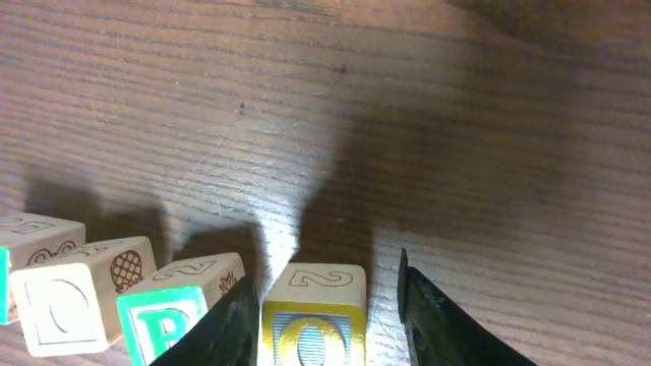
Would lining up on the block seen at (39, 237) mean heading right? no
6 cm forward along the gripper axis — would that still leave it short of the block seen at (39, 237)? no
